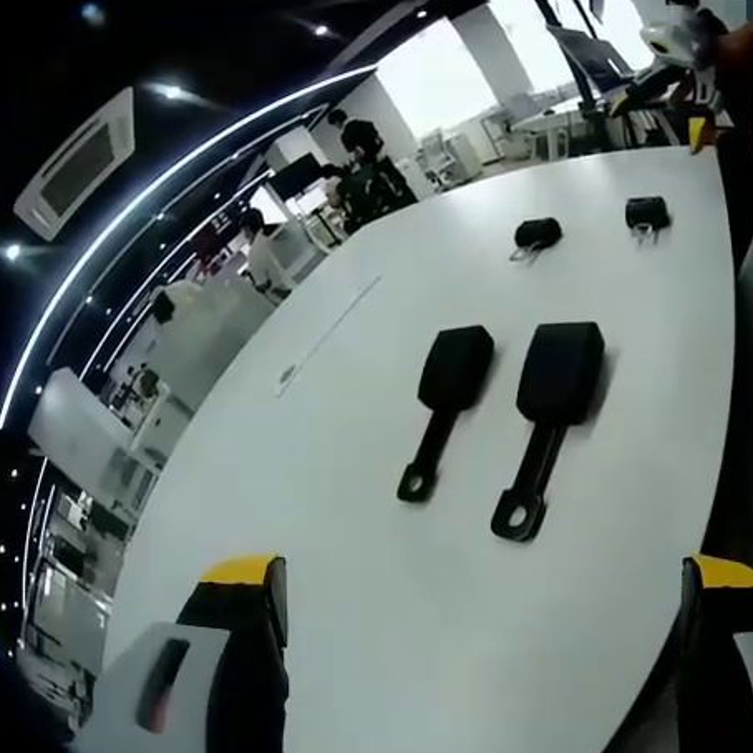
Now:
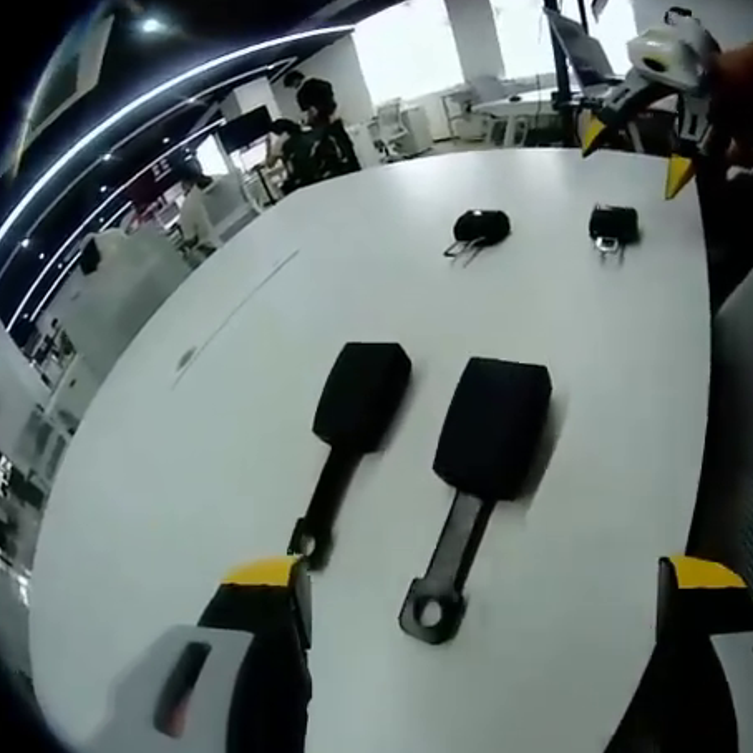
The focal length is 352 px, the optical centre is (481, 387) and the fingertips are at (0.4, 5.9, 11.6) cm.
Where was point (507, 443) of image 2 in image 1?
[571, 379]
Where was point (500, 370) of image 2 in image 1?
[561, 330]
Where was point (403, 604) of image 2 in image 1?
[495, 512]
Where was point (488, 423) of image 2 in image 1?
[555, 367]
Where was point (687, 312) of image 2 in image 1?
[713, 277]
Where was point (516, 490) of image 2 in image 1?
[583, 415]
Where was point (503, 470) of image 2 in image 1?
[571, 399]
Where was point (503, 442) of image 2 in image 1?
[567, 378]
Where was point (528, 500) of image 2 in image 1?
[592, 422]
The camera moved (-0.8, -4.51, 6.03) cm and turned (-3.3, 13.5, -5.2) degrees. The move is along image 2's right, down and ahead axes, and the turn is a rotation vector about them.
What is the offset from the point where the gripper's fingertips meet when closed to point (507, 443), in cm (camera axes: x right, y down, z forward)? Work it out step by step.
Same point in image 1: (571, 379)
Lens distortion: small
Without the rotation = (571, 379) rotated by (3.3, -13.5, 5.2) degrees = (488, 363)
Disparity in y = 363 − 443 = -80 px
Pixels from centre = 363 − 387 = -24 px
Depth = (focal length × move down − pixels from centre × move ahead) / disparity = (352 × (-4.51) − (-24) × 6.03) / (-80) = (-1587.52 − (-144.72)) / (-80) = -1442.8 / (-80) = 18.0 cm
Right of the camera = (x − centre x) × depth / focal length = (507 − 481) × 18.0 / 352 = 1.3 cm
Down from the camera = (y − centre y) × depth / focal length = (443 − 387) × 18.0 / 352 = 2.9 cm
Offset = (right, down, depth) − fingertips = (1.3, 2.9, 18.0) − (0.4, 5.9, 11.6) = (0.9, -3.0, 6.4) cm
If I closed now, would that point be between the fingertips? no
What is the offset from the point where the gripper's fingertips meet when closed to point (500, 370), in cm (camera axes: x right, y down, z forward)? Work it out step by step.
Same point in image 1: (561, 330)
Lens distortion: small
Without the rotation = (561, 330) rotated by (3.3, -13.5, 5.2) degrees = (483, 314)
Disparity in y = 314 − 370 = -56 px
Pixels from centre = 314 − 387 = -73 px
Depth = (focal length × move down − pixels from centre × move ahead) / disparity = (352 × (-4.51) − (-73) × 6.03) / (-56) = (-1587.52 − (-440.19)) / (-56) = -1147.33 / (-56) = 20.5 cm
Right of the camera = (x − centre x) × depth / focal length = (500 − 481) × 20.5 / 352 = 1.1 cm
Down from the camera = (y − centre y) × depth / focal length = (370 − 387) × 20.5 / 352 = -1.0 cm
Offset = (right, down, depth) − fingertips = (1.1, -1.0, 20.5) − (0.4, 5.9, 11.6) = (0.7, -6.9, 8.9) cm
If I closed now, would that point be between the fingertips? no
